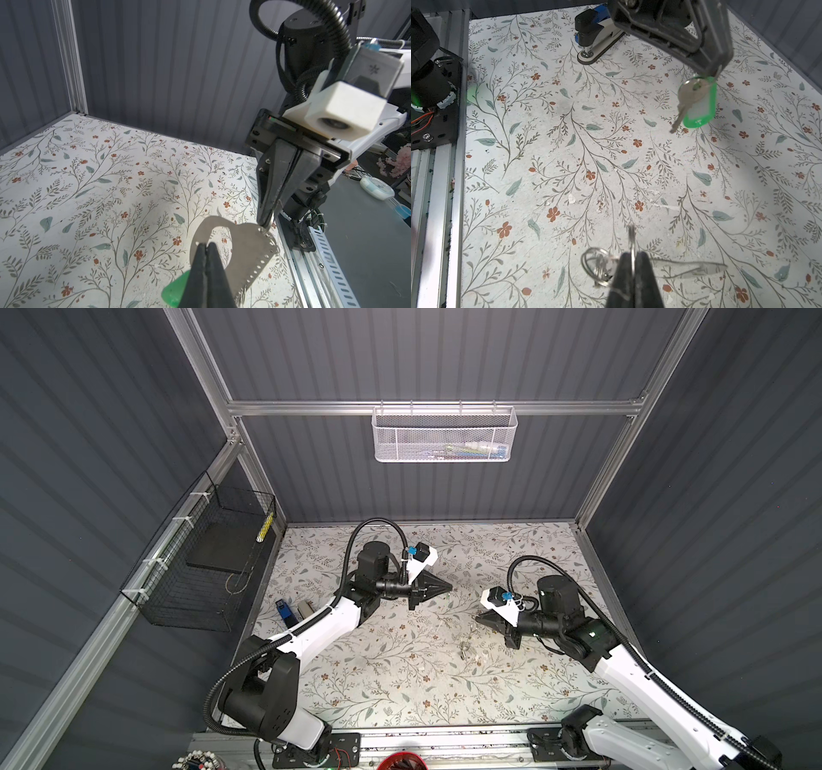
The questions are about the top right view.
Operator: What is the distance that the fingertips are from the green tag at (700, 106) in centimeters? Roughly is fine. Reply in plain English.
Robot: The gap is 8 cm.
